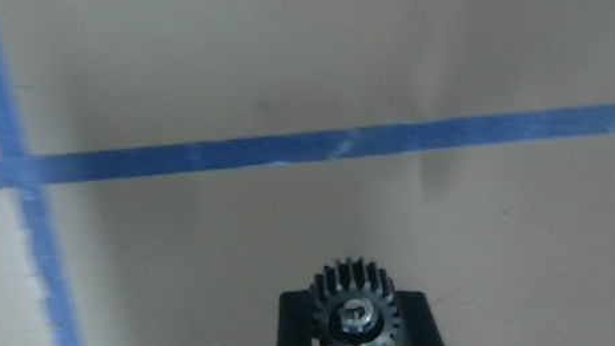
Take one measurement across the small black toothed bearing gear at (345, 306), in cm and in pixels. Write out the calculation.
Real span ≈ 2.0 cm
Edge pixels: (313, 309), (394, 304)
Span in pixels = √((394 − 313)² + (309 − 304)²) = 81 px
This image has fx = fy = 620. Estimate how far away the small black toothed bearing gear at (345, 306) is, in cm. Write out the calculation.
Depth = focal length × real span / span in pixels = 620 × 2.0 / 81 = 15.3 cm
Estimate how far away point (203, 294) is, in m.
0.21
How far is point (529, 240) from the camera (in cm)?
21.0
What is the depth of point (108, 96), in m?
0.19
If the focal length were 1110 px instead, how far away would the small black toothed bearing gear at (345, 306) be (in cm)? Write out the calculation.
Depth = focal length × real span / span in pixels = 1110 × 2.0 / 81 = 27.4 cm
